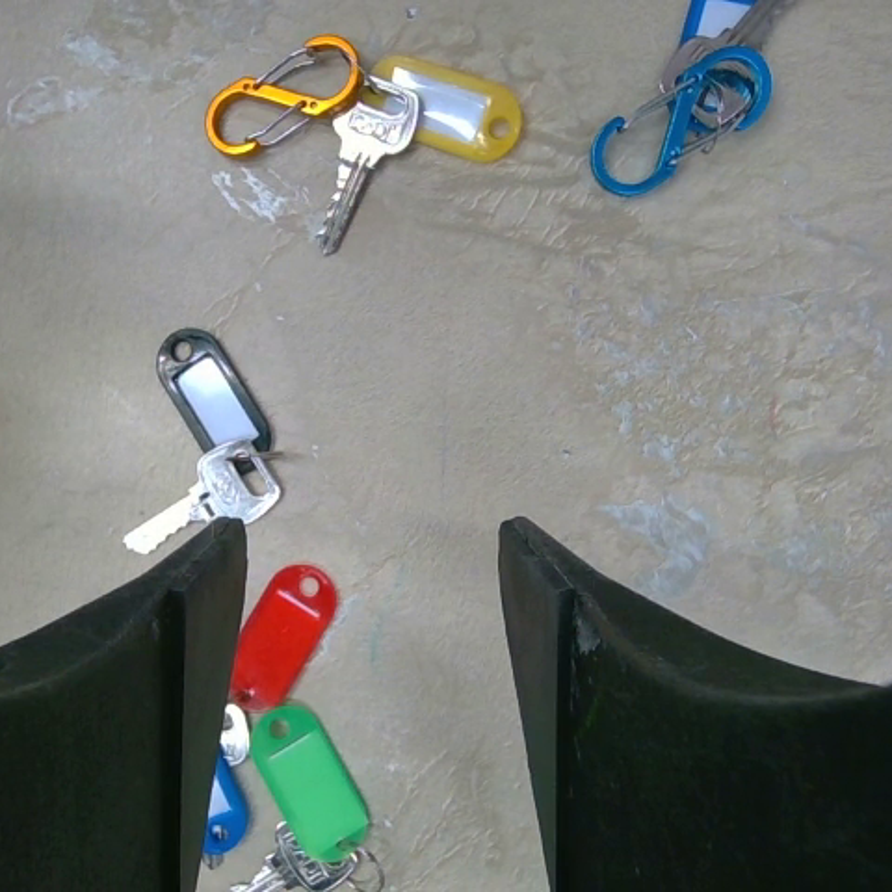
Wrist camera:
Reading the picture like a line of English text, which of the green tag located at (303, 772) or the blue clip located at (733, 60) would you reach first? the green tag
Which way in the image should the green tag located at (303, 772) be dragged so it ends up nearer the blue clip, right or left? right
